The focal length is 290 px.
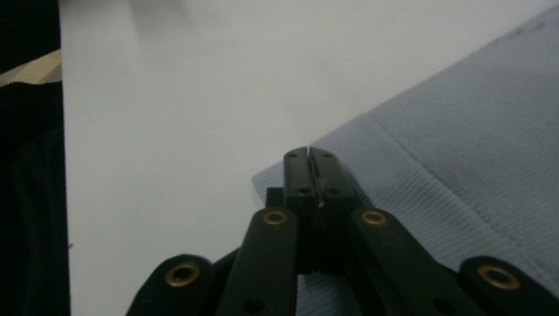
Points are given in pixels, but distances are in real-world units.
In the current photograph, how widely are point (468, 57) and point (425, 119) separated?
5.9cm

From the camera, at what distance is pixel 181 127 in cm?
15.6

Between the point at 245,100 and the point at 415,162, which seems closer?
the point at 415,162

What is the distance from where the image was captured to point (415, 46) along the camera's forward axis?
0.486 ft

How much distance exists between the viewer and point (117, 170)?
150mm

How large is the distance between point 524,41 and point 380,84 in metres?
0.068

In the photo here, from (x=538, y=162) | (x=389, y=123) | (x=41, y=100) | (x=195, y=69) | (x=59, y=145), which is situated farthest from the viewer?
(x=41, y=100)

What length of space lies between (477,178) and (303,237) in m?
0.057

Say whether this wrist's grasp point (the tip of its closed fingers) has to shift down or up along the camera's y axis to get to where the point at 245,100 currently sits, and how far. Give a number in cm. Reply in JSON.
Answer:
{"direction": "up", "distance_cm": 4.0}

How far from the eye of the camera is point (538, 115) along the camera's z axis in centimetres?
9.6

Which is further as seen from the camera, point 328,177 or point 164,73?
point 164,73

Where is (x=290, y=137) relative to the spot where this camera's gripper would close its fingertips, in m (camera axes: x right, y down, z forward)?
(-0.003, -0.018, 0.025)

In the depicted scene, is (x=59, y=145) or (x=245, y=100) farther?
(x=59, y=145)

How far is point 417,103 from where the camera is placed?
12.5 centimetres

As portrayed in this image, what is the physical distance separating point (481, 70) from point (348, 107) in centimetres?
6.2

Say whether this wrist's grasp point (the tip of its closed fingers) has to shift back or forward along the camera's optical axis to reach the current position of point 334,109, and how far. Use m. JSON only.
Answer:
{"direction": "forward", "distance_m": 0.027}

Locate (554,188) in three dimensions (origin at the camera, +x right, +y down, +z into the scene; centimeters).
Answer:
(7.8, 0.9, 8.1)

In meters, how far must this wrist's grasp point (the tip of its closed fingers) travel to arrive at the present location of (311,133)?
0.031

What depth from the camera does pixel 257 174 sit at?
13.1 centimetres

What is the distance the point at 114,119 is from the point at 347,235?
0.157m

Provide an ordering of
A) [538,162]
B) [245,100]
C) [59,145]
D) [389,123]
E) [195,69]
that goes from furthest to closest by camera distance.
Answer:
[59,145] > [195,69] > [245,100] > [389,123] > [538,162]

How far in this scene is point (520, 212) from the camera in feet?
0.261

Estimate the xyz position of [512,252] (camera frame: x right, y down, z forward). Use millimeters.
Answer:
(62, 25, 76)

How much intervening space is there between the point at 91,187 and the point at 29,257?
0.092 m

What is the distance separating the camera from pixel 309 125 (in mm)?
138

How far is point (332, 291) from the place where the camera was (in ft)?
0.265

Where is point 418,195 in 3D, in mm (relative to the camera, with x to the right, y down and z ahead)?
(44, 11, 89)
